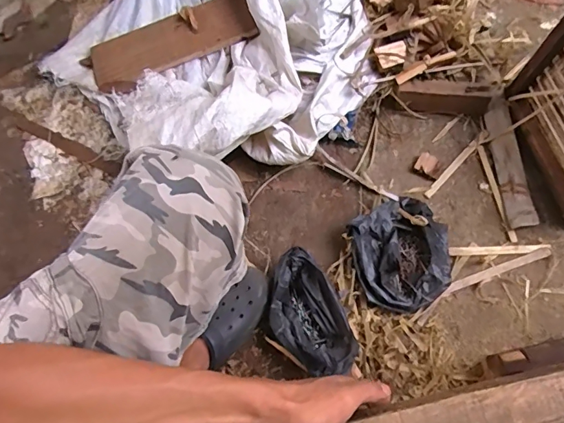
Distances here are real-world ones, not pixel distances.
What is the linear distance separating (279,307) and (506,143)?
0.54 metres

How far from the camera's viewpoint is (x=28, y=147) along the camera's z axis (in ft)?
3.11

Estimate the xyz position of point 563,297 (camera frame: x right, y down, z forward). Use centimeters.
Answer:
(49.3, 15.0, 78.0)

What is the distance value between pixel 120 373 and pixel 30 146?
78.1cm

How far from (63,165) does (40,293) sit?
0.64 meters

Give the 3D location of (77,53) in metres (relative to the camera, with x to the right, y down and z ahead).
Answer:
(-0.474, -0.366, 1.005)

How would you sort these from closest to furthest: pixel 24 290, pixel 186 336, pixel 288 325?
1. pixel 24 290
2. pixel 186 336
3. pixel 288 325

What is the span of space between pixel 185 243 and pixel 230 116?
38.7cm

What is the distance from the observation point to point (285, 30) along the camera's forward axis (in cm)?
88.1

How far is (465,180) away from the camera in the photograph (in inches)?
34.20

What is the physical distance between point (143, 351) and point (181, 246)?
4.11 inches

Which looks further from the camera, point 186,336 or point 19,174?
point 19,174

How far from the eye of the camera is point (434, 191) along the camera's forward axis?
86.2 cm

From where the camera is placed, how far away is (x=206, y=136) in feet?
2.32

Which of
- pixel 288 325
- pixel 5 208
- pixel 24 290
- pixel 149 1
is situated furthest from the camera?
pixel 149 1

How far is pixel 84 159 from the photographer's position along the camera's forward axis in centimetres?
93.5

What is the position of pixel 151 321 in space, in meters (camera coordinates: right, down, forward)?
(-0.116, 0.097, 0.385)

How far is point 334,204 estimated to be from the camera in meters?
0.88

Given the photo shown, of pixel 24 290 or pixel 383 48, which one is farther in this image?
pixel 383 48

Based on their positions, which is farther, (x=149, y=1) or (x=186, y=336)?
(x=149, y=1)

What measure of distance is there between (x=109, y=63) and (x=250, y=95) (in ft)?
1.46

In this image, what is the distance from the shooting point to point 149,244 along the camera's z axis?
0.38 meters

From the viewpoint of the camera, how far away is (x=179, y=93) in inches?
31.80
